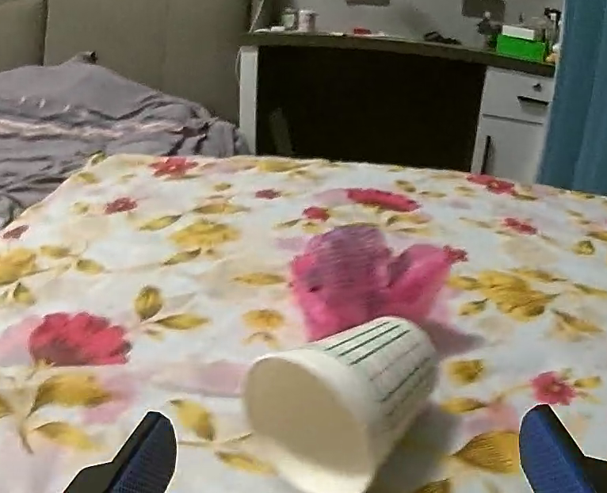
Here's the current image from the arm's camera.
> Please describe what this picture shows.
The picture shows a white cup lying on its side in front of a pink object on a flower-patterned cloth, with grey bedding and a desk in the background.
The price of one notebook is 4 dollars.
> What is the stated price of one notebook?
4 dollars
> Which one's nearer, the floral-print tablecloth seen at (165, 356) or the spot at pixel (604, 246)?
The floral-print tablecloth seen at (165, 356)
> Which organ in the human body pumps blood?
The heart
> Who's closer to the camera, the spot seen at (367, 280) or the spot at pixel (188, 226)?
The spot seen at (367, 280)
> Of the two, the spot at pixel (95, 150) and the spot at pixel (202, 172), which is closest to the camera?
The spot at pixel (202, 172)
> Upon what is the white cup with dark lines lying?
The white cup is lying on a cloth with a floral print.
> Distance between the floral-print tablecloth seen at (165, 356) and the spot at pixel (188, 226) please
About 196 millimeters
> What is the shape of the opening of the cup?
The opening of the cup is round.
